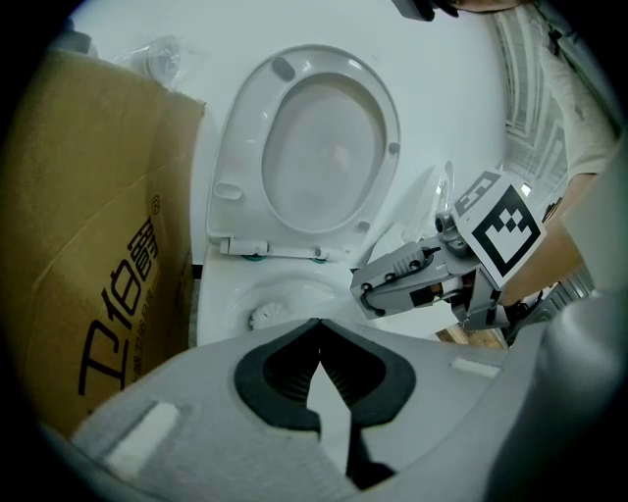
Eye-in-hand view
(1) Please verify whether the lens is less than 18 centimeters from the white toilet bowl at [294, 286].
Solution: Nope
(2) Depth estimate for the surface at [365, 143], please. In cm, please.
Solution: In this image, the depth of the surface at [365, 143] is roughly 25.6 centimeters.
(3) camera to the surface at [296, 119] distance pls
In cm, please.
Solution: The surface at [296, 119] appears at a camera distance of 18.7 centimeters.
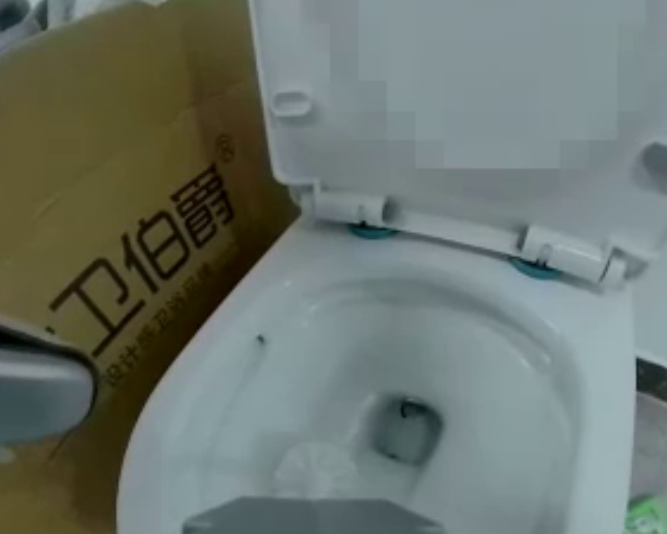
(4) Please verify whether the lens is less than 41 centimeters from the bowl at [596, 426].
Solution: Yep
(5) Depth estimate for the surface at [399, 89], please. In cm, please.
Solution: In this image, the depth of the surface at [399, 89] is roughly 30.0 centimeters.
(6) camera to the surface at [433, 335] distance pls
In cm, please.
Solution: The surface at [433, 335] appears at a camera distance of 38.3 centimeters.
